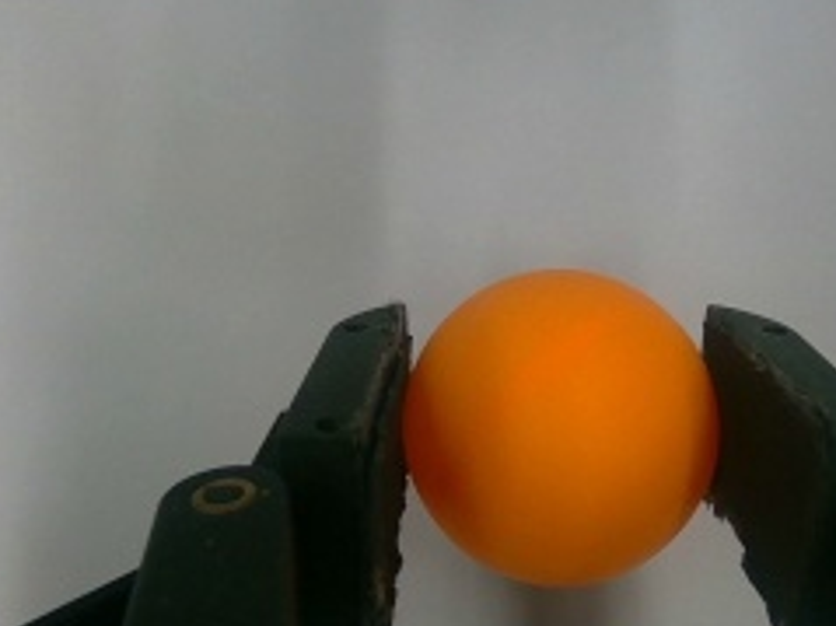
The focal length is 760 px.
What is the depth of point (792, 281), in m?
0.140
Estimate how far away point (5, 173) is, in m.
0.154
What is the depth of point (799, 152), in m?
0.145
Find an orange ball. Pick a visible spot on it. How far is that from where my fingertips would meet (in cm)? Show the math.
Where the fingertips would meet: pixel (554, 368), depth ~ 11.4 cm
Orange ball: pixel (557, 407), depth ~ 7.8 cm
Forward = object depth - fingertip depth = 7.8 - 11.4 = -3.6 cm
Right of the fingertips ~ -0.3 cm
Down from the fingertips ~ 0.2 cm
Straight-line distance = sqrt(forward**2 + right**2 + down**2) = sqrt((-3.6)**2 + (-0.3)**2 + 0.2**2) = 3.6 cm
